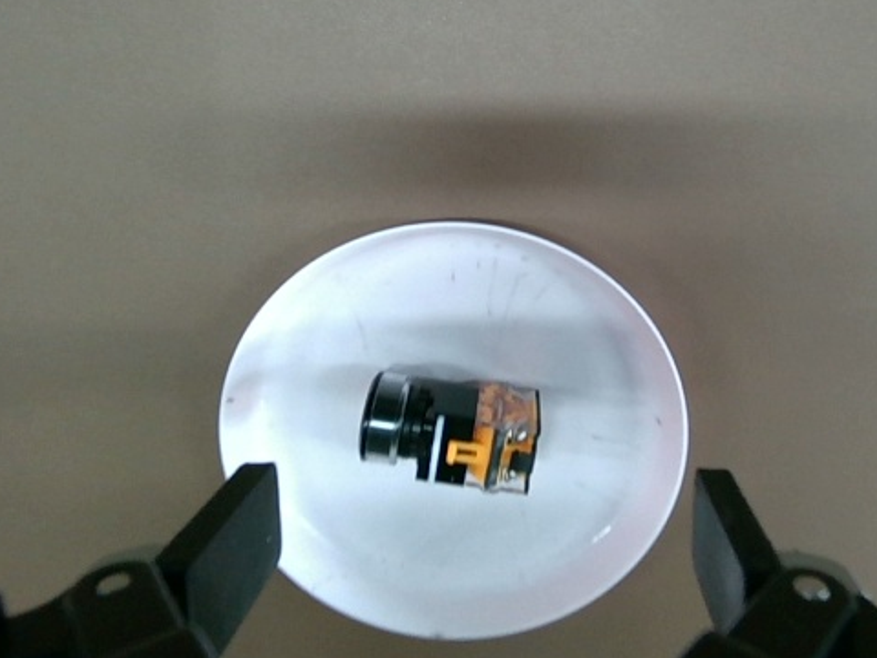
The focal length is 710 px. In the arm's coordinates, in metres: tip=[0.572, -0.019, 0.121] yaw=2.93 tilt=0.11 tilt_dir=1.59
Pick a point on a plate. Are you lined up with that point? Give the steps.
Plate: at (439, 298)
Where the gripper would land: (502, 309)
Error right in the picture ≈ -0.026 m
Error up in the picture ≈ 0.005 m
Picture right, in the arm's axes = (cos(yaw), sin(yaw)) = (cos(2.93), sin(2.93)) = (-0.978, 0.210)
Picture up, in the arm's axes = (-sin(yaw), cos(yaw)) = (-0.210, -0.978)
Move = error right × picture right + error up × picture up = -0.026 × (-0.978, 0.210) + 0.005 × (-0.210, -0.978) = (0.024, -0.010) m
Goal = tip + move = (0.572, -0.019) + (0.024, -0.010) = (0.596, -0.029) m
Length of the move = √(0.024² + (-0.010)²) = 0.026 m
Lined up (within 0.02 m)? 0.026 ≥ 0.02, so no
